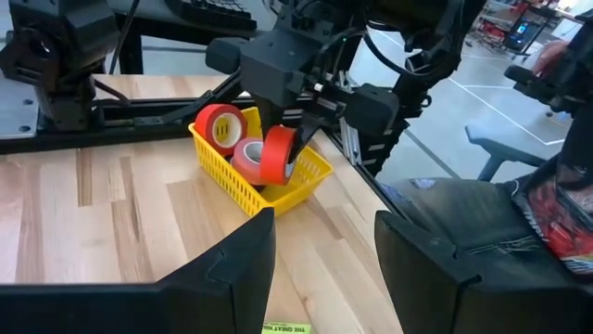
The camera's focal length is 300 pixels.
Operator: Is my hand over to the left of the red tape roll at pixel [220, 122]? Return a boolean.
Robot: False
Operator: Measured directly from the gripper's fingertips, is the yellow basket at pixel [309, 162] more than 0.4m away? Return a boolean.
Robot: False
